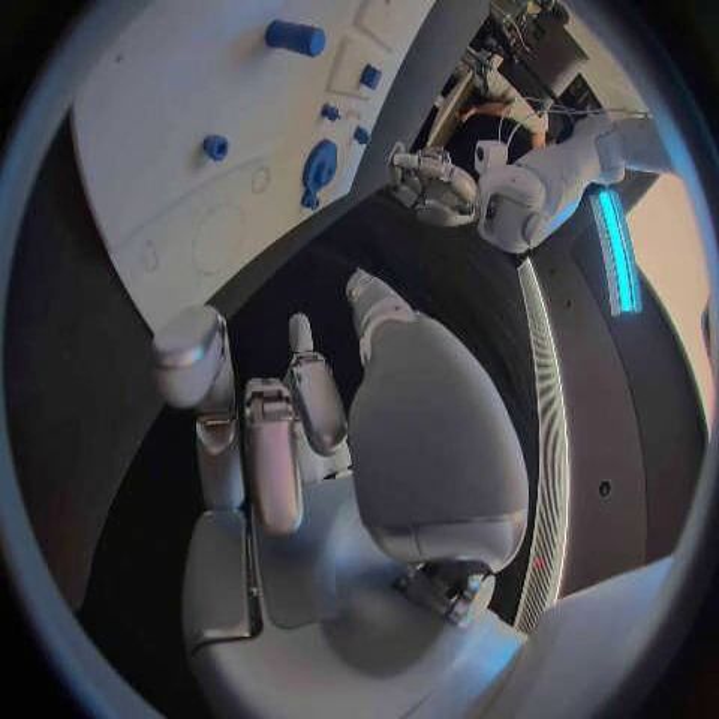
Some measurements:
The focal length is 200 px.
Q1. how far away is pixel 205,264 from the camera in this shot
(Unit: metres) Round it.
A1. Approximately 0.16 metres

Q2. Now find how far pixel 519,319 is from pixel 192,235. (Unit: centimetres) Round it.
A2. Approximately 223 centimetres

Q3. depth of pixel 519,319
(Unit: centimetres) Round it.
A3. Approximately 153 centimetres

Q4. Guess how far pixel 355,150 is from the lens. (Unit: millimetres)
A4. Approximately 273 millimetres

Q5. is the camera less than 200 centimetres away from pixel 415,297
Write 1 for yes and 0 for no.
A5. 1

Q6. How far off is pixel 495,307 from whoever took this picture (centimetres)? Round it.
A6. Approximately 135 centimetres

